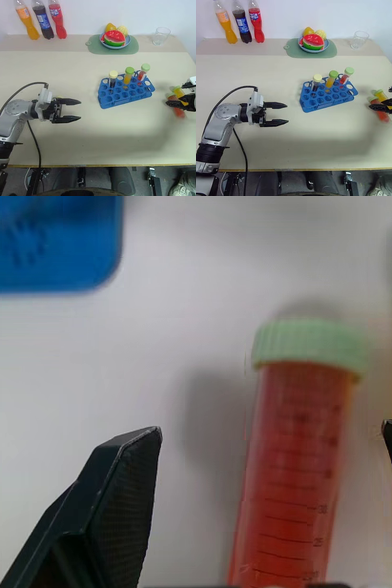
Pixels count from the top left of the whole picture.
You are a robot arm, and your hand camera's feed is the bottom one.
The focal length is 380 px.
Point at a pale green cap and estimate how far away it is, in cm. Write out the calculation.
Pixel: (311, 345)
Edge pixels: (255, 341), (366, 350)
Size in the image = √((366 - 255)² + (350 - 341)²) = 111 px
True size ≈ 3.3 cm
Distance = focal length × true size / size in the image = 380 × 3.3 / 111 = 11.3 cm
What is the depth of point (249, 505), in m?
0.109
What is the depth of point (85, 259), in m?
0.135
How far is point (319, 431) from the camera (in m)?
0.104
